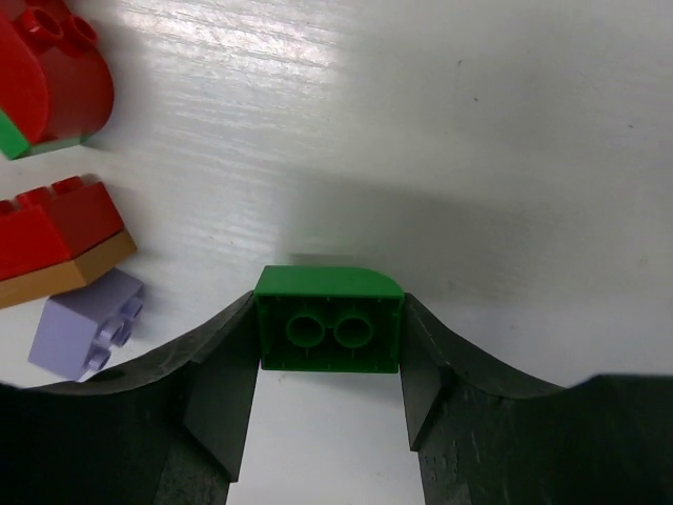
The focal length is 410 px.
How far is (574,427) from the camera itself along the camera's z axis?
0.032 m

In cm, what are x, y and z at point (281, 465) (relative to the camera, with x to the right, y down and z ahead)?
(-3.3, 10.9, 20.7)

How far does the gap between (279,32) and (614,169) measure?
0.398 ft

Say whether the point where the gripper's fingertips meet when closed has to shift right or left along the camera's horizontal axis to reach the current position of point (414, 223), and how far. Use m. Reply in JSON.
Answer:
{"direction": "right", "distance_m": 0.031}

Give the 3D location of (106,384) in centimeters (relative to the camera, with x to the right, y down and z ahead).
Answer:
(-3.9, 2.2, 6.6)

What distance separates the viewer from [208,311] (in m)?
0.173

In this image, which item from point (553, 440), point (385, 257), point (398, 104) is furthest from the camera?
point (385, 257)

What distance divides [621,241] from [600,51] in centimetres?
6.7

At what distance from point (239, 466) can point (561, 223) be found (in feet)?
0.429

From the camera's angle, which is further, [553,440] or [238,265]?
[238,265]

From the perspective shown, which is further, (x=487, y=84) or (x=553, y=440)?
(x=487, y=84)

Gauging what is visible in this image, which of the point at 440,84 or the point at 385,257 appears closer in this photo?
the point at 440,84

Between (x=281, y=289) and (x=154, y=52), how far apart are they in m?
0.089

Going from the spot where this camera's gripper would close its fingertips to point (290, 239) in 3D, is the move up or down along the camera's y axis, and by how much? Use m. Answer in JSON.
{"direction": "up", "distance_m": 0.023}

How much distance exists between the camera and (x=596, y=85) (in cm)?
13.1

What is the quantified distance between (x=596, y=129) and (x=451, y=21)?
0.197 ft

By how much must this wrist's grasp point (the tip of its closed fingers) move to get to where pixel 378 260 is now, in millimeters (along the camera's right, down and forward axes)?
(18, -15, 10)

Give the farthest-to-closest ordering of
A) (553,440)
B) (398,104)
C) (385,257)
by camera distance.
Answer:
(385,257), (398,104), (553,440)

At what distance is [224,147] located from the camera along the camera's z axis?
146 millimetres

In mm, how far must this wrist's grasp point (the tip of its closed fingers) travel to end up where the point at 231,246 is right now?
45

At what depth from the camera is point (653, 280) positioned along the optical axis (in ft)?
0.507

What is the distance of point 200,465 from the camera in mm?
74

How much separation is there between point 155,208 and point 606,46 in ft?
0.536

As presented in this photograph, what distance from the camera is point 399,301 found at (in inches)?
5.20

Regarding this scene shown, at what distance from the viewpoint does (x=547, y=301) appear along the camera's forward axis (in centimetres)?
16.1

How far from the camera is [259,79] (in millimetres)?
137

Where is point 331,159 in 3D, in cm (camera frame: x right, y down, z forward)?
(-0.5, -3.2, 14.5)
